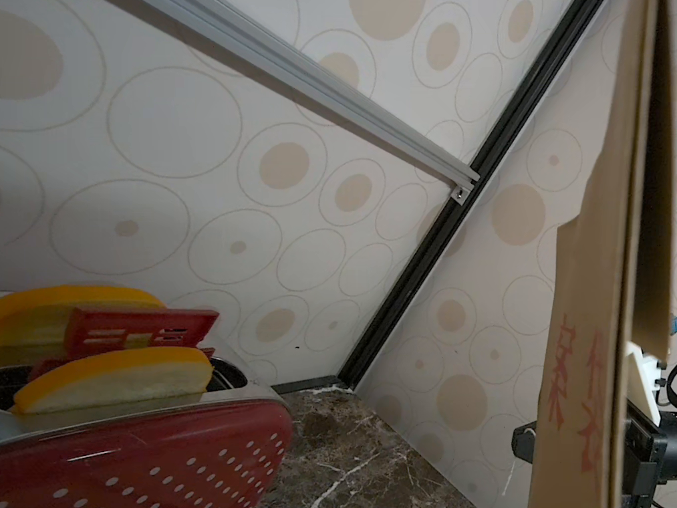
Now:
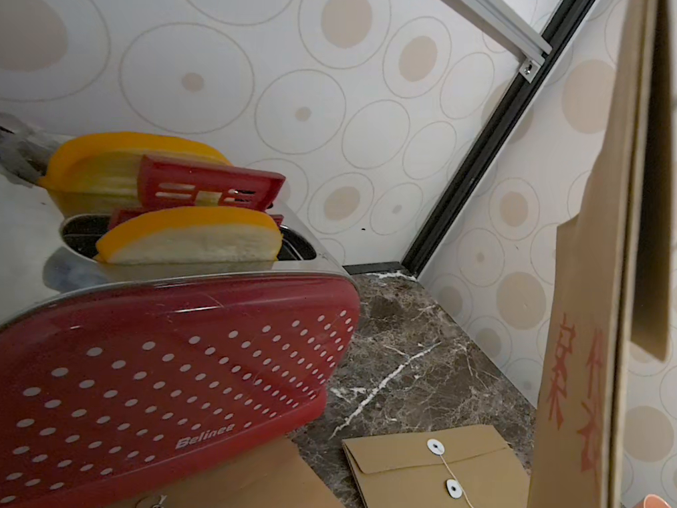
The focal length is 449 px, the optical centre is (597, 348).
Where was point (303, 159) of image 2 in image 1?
[235, 288]
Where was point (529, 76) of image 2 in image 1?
[460, 200]
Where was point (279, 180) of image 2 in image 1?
[212, 316]
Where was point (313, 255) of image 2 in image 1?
[243, 382]
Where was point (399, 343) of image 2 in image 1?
[334, 459]
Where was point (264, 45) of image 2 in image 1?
[202, 192]
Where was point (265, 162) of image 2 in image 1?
[196, 294]
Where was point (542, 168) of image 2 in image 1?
[476, 277]
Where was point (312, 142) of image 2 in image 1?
[246, 271]
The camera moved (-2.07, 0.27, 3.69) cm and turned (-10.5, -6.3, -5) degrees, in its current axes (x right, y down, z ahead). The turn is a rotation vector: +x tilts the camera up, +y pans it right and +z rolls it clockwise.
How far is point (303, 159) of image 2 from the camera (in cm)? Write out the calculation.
Match in image 1: (235, 288)
Lens distortion: small, but non-square pixels can throw off triangulation
Depth ≈ 56.0 cm
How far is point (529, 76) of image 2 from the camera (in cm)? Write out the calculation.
Match in image 1: (460, 200)
Lens distortion: small, but non-square pixels can throw off triangulation
Depth ≈ 74.4 cm
